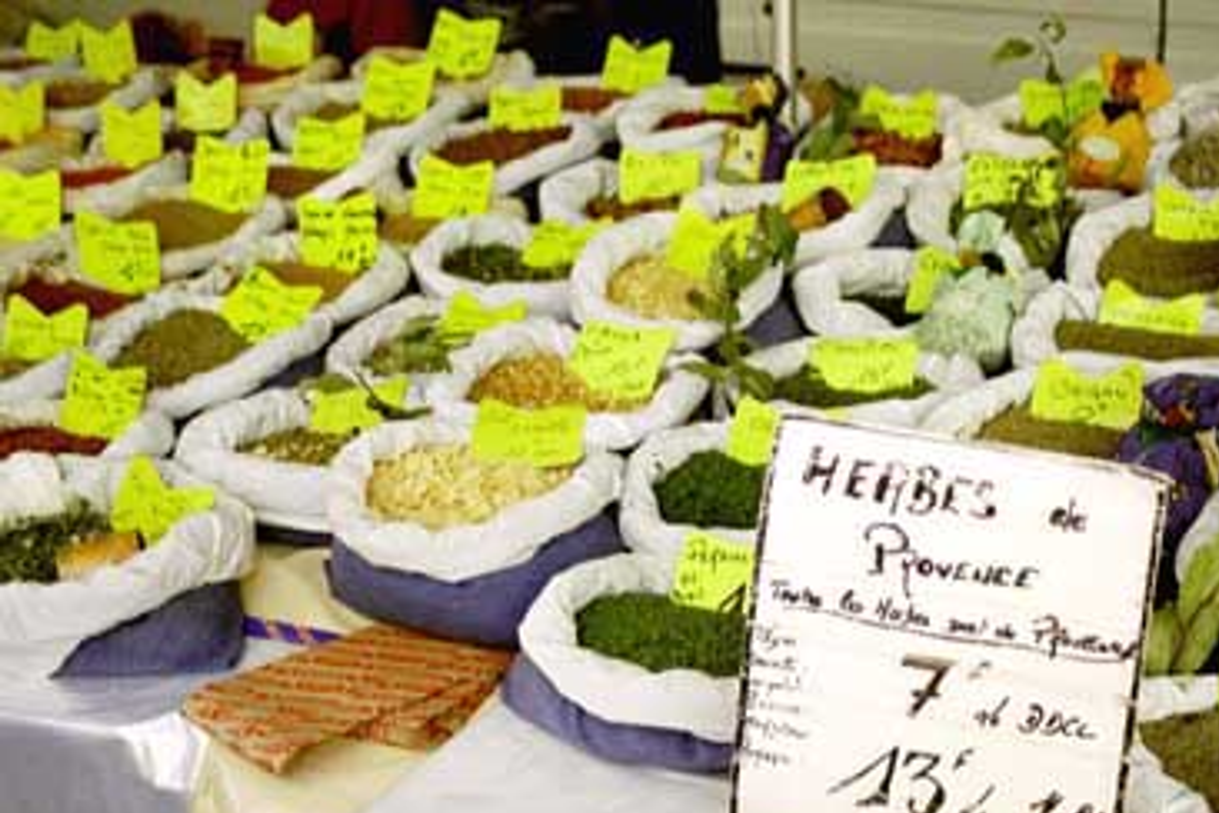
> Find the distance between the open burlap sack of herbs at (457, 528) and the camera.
Estimated at 250.0 cm.
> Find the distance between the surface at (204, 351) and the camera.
Estimated at 293.9 cm.
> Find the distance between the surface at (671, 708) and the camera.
Estimated at 226.5 cm.
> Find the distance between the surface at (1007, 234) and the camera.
Estimated at 308.1 cm.
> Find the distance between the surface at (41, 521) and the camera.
Estimated at 257.8 cm.
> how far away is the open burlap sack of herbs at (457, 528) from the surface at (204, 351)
Looks like 55.6 cm.
